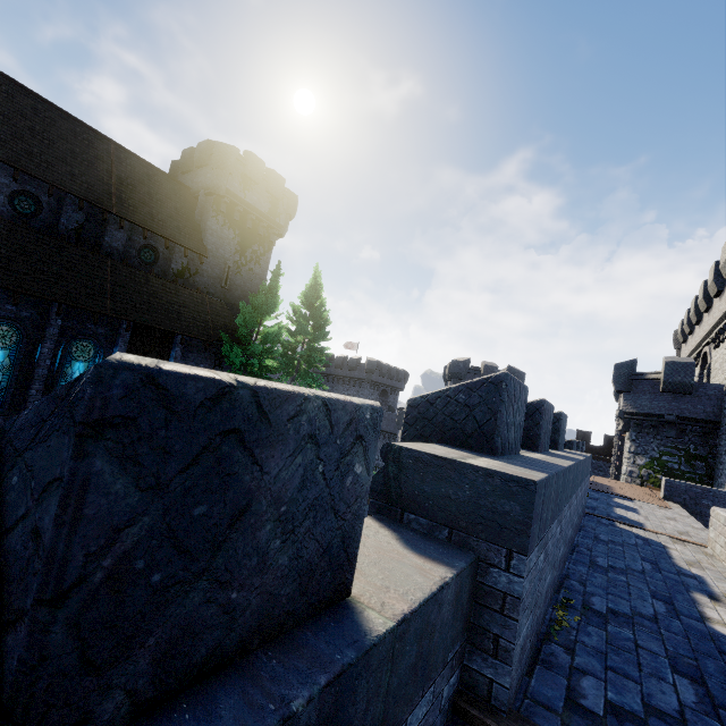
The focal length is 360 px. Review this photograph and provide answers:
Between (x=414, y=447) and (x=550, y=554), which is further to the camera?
(x=550, y=554)

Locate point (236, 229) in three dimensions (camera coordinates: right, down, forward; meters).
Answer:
(-9.78, -10.31, 28.08)

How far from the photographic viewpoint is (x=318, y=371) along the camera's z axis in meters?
55.5

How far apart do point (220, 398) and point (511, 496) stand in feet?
7.87

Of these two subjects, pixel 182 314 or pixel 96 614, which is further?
pixel 182 314

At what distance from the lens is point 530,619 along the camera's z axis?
3066mm

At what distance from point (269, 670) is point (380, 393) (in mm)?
55400

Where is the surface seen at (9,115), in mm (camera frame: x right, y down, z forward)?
(-17978, -12611, 18469)

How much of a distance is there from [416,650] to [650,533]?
10.8m

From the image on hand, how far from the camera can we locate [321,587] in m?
1.64

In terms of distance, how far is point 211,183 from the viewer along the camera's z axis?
26031 mm

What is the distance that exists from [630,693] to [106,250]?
26.6 m

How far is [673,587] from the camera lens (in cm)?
585

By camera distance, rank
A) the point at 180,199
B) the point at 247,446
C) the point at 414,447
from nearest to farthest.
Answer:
the point at 247,446 → the point at 414,447 → the point at 180,199

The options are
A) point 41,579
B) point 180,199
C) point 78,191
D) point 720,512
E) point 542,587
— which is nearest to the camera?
point 41,579

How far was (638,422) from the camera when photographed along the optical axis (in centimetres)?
2303

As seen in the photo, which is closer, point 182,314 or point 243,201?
point 182,314

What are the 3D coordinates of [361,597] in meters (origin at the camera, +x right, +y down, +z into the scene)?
(-0.01, 1.20, 1.85)

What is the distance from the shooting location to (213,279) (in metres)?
26.9

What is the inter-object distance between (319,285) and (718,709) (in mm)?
27589

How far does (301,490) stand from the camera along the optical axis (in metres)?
1.47

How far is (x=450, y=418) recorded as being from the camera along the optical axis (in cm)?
446

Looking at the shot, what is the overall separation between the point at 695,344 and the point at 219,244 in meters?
36.0
